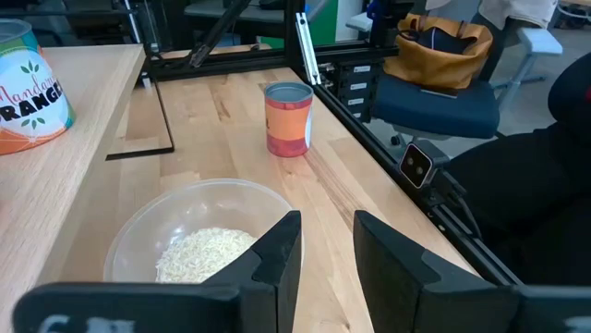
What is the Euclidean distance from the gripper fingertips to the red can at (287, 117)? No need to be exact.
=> approximately 0.33 metres
